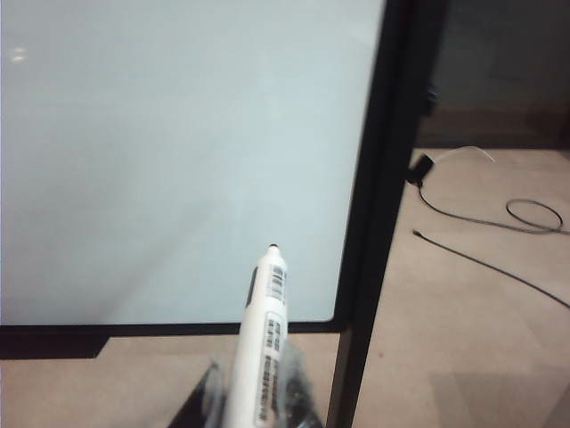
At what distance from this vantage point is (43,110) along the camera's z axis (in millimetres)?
273

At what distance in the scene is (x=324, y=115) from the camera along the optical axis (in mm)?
284

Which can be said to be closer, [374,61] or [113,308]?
[374,61]

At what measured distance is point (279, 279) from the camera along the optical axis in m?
0.142

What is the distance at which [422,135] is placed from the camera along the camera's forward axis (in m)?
2.413

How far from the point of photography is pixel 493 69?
7.320ft

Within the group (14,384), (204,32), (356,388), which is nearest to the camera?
(204,32)

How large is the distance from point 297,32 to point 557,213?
2.065 metres

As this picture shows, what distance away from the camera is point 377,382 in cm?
108.1

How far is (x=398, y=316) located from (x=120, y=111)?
1.183 meters

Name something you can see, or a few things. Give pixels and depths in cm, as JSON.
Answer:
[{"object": "pen", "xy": [259, 348], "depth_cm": 10.7}, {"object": "whiteboard", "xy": [159, 160], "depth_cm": 29.4}]

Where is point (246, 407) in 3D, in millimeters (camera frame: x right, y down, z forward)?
(-10, 43, 91)

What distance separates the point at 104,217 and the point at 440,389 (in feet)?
3.401

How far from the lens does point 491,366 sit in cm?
114.2

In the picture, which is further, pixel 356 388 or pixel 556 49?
pixel 556 49

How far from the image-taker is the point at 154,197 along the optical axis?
0.309 meters

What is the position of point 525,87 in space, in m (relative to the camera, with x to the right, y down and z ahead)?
(1.324, -0.703, 2.292)

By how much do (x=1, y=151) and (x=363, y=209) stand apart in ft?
0.877
